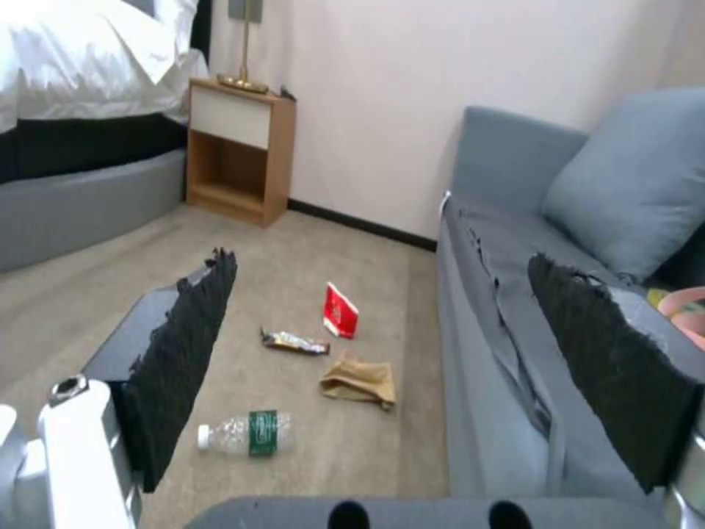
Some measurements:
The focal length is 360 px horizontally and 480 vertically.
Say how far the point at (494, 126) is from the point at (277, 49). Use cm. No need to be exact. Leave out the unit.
110
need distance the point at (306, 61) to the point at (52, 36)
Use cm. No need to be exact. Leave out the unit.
106
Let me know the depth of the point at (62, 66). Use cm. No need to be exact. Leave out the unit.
100
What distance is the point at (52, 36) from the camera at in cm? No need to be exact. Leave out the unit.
98
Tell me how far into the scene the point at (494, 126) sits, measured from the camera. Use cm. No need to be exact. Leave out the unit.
159
